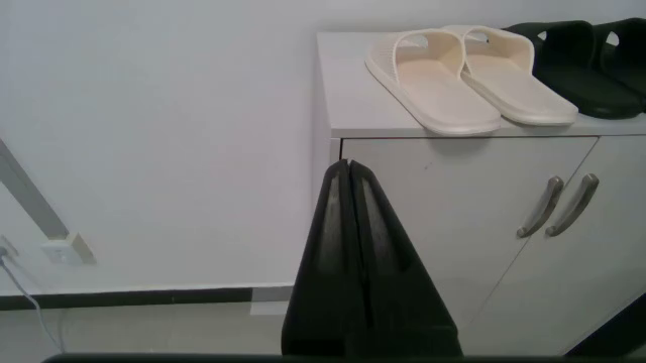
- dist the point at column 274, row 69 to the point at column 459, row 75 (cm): 26.7
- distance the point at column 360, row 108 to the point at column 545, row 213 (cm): 21.5
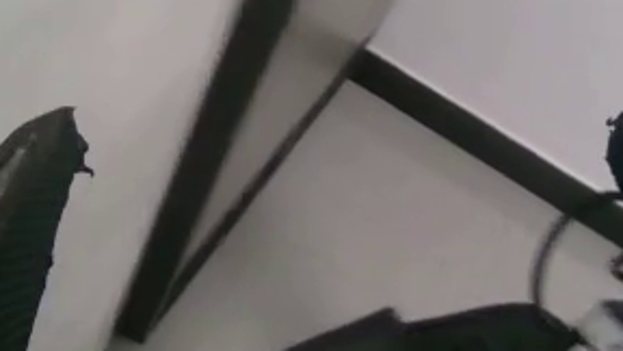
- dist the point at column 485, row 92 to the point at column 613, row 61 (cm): 18.9
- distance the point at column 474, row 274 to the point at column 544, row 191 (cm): 21.1
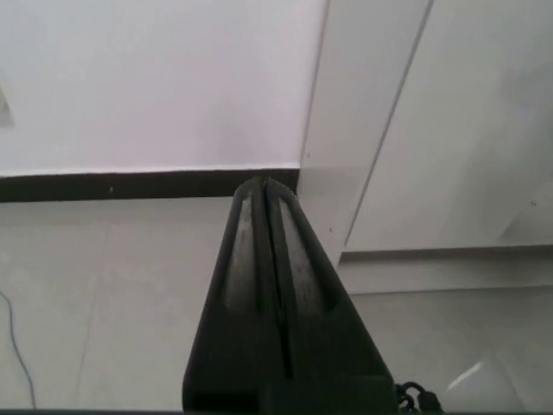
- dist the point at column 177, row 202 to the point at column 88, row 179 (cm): 15.4
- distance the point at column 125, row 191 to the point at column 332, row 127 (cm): 36.4
